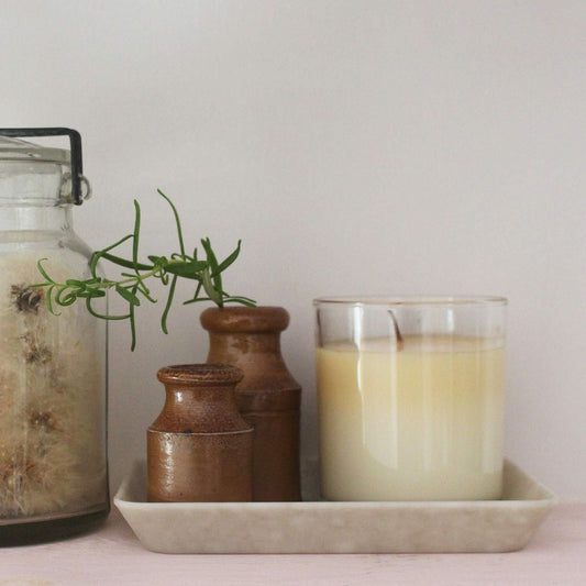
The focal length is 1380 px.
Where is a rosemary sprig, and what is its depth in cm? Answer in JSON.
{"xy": [143, 275], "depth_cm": 65.2}
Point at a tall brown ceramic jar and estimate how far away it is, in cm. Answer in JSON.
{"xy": [262, 393], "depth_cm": 62.2}
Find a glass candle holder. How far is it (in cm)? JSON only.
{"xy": [411, 398], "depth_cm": 59.8}
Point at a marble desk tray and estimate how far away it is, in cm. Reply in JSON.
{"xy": [335, 520], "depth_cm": 57.1}
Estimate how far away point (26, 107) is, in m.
0.68
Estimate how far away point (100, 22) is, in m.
0.69
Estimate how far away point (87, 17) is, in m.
0.69
